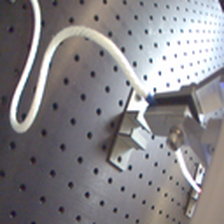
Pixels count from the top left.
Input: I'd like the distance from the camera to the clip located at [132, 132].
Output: 21.6 cm
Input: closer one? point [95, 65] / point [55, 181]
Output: point [55, 181]
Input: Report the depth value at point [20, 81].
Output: 15.8 cm
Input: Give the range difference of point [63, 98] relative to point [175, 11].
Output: -12.3 cm
